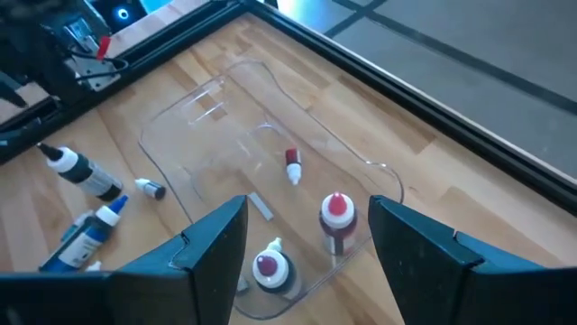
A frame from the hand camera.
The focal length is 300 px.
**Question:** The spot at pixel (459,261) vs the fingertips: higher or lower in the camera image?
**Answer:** In the camera image, the spot at pixel (459,261) appears lower than the fingertips.

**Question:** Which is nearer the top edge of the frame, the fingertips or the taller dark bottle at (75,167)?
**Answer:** The taller dark bottle at (75,167) is closer to the top edge than the fingertips.

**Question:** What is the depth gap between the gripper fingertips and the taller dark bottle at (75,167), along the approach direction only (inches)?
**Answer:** 9 inches forward.

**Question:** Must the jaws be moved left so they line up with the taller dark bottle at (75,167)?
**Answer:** yes

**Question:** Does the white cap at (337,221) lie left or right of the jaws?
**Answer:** Looks like right.

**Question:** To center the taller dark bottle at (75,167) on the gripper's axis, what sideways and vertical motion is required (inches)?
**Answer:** Move 10 inches left and 3 inches down.

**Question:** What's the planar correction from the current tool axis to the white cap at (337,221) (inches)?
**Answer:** Move 1 inch right and 3 inches down.

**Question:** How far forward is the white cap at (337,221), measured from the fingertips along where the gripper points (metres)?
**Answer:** Approx. 0.11 metres.

